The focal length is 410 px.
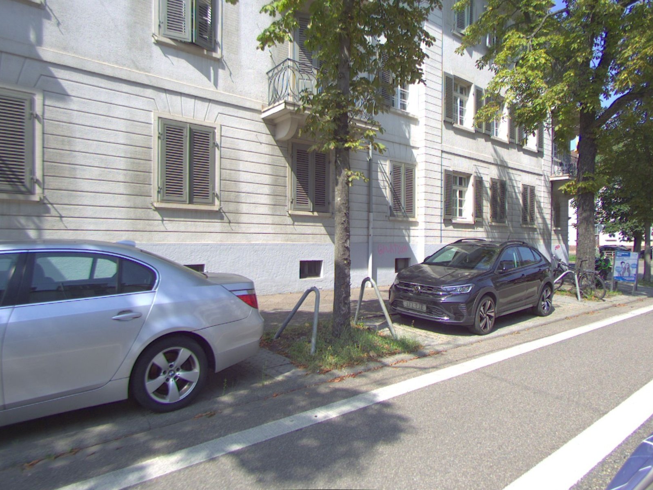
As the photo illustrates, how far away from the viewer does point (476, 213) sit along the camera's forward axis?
49.7ft

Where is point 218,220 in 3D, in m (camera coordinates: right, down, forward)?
(-2.45, -0.54, 9.28)

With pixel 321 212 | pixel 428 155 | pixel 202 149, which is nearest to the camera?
pixel 202 149

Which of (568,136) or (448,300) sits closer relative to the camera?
(448,300)

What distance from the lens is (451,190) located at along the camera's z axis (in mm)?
14142

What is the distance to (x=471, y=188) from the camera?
15111 mm

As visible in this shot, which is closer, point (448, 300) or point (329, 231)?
point (448, 300)

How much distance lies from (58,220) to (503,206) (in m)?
15.3

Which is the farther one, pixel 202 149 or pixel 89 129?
pixel 202 149

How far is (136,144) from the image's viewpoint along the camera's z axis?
8.19 meters

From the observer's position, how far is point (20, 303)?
300 centimetres

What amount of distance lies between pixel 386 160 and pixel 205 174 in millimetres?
5877

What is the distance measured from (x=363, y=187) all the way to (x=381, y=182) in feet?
2.61

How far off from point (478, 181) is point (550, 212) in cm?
614

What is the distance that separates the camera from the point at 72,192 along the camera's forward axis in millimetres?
7519

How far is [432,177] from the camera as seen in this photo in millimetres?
13590

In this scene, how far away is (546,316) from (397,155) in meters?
6.64

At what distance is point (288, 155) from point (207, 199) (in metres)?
2.47

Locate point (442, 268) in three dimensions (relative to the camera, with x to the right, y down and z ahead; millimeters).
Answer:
(2051, 400, 7136)

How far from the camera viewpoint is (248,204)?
31.9 ft

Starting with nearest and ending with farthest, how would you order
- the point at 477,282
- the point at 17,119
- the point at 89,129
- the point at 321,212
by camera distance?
the point at 477,282, the point at 17,119, the point at 89,129, the point at 321,212

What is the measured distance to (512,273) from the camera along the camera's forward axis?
728 centimetres

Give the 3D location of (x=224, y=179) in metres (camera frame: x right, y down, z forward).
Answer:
(-2.34, -1.46, 9.31)
